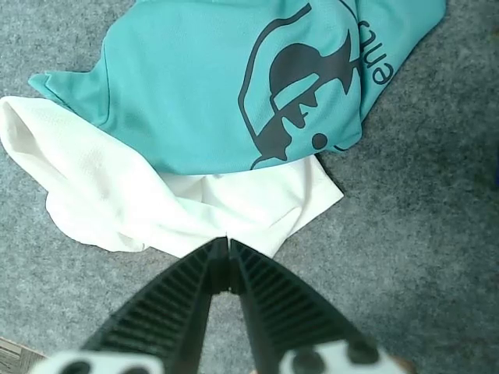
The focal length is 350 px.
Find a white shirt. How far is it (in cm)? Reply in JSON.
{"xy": [118, 199], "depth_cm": 20.6}
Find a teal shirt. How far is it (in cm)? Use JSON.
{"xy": [219, 79], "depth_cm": 21.7}
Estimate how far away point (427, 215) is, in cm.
23.4
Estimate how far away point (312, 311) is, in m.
0.09
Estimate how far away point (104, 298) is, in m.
0.27
